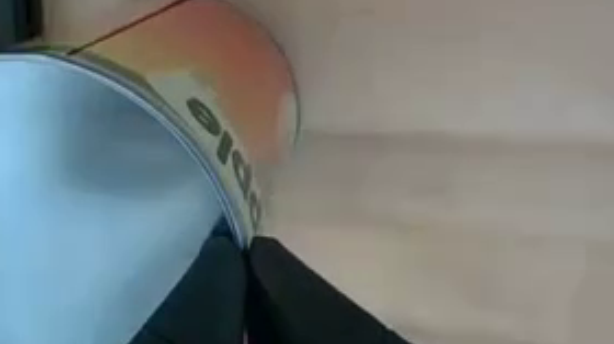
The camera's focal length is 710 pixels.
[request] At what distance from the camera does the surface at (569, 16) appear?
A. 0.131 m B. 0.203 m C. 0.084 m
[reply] B
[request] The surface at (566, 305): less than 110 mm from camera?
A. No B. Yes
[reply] A
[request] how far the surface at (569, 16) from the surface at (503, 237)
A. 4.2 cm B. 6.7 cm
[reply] B
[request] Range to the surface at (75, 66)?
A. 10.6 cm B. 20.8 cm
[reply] A
